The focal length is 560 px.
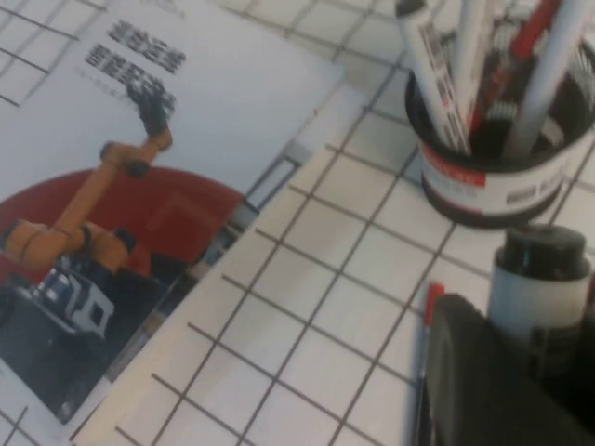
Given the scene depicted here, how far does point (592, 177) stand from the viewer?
345mm

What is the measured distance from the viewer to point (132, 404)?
0.371 meters

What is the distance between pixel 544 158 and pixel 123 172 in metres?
0.271

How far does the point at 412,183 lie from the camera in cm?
37.2

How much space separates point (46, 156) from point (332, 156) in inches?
8.52

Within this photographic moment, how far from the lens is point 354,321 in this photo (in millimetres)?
348

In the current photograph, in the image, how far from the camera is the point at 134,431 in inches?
14.35

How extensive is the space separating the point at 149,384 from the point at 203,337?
0.046m

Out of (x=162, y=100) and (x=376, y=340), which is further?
(x=162, y=100)

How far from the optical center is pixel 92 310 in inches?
14.09

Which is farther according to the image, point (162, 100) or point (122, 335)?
point (162, 100)

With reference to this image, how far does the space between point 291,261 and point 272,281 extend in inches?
0.71

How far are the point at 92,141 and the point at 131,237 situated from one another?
0.094 meters

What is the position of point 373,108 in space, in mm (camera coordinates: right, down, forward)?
(59, -87, 403)

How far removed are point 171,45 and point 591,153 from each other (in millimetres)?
301

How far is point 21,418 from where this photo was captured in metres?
0.392

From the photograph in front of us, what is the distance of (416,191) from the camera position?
0.369 meters

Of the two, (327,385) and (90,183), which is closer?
(327,385)

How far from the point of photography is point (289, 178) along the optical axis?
1.189 feet

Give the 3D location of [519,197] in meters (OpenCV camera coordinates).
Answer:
(0.124, -0.017, 0.305)

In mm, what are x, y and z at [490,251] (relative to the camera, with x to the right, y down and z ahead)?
(121, 13, 342)
